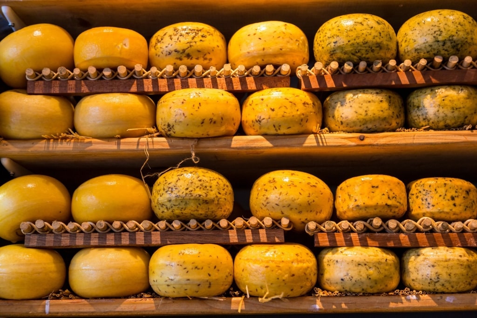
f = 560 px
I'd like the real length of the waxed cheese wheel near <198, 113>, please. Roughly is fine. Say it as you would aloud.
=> Twenty-four centimetres
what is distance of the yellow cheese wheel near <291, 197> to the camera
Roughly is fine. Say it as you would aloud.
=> One hundred sixty-one centimetres
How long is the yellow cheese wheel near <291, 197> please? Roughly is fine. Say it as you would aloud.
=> Twenty-four centimetres
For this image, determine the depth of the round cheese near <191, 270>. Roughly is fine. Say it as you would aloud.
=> One hundred fifty-five centimetres
